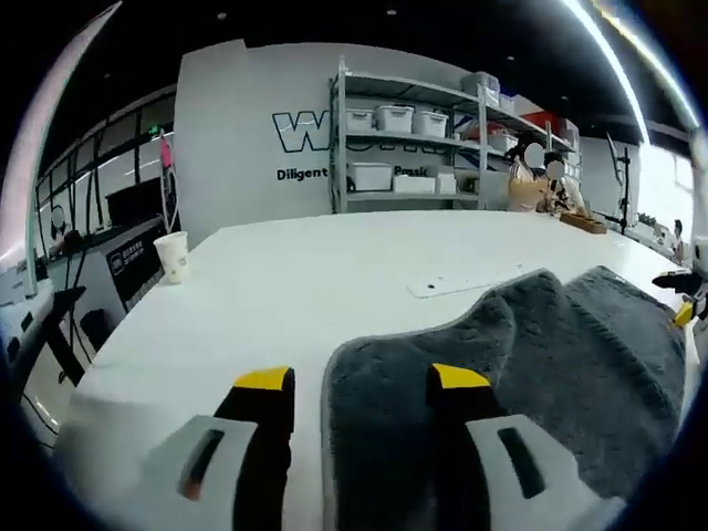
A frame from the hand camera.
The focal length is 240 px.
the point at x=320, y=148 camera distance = 2.24 m
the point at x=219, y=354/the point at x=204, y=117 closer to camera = the point at x=219, y=354
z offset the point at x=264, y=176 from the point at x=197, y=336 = 1.96 m
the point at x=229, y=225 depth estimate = 2.18 m
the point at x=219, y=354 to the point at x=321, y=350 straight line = 0.11 m
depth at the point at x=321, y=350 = 0.21 m
